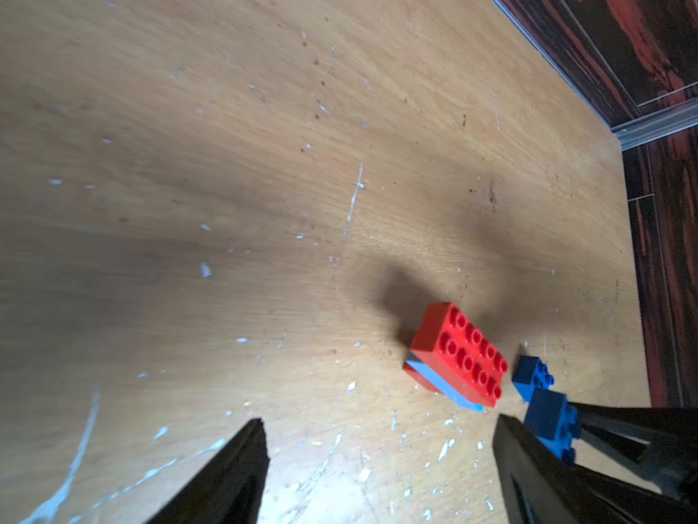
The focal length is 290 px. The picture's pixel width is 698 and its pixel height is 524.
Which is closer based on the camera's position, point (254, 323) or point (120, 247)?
point (120, 247)

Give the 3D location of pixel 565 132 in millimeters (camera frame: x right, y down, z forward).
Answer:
(346, -194, 440)

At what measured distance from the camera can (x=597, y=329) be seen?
41.2cm

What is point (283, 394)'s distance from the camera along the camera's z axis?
0.555ft

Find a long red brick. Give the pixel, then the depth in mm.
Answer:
(460,353), 165 mm

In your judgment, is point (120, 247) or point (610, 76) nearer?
point (120, 247)

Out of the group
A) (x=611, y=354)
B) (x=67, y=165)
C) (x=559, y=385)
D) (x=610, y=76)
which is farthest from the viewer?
(x=610, y=76)

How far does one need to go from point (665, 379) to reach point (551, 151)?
498 mm

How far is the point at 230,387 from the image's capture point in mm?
157

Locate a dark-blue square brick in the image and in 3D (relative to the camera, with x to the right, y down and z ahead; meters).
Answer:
(550, 422), at (0.131, 0.098, 0.178)

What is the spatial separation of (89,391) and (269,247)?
0.312 feet

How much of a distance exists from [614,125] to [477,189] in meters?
0.583

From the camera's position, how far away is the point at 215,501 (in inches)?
2.60

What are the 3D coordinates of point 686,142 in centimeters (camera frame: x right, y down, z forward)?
(68.0, -22.7, 53.3)

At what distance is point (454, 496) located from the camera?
8.91 inches

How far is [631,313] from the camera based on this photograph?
50.3 cm

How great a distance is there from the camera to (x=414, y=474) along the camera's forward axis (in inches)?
8.23

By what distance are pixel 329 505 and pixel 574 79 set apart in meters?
0.686

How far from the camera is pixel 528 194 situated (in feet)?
1.143
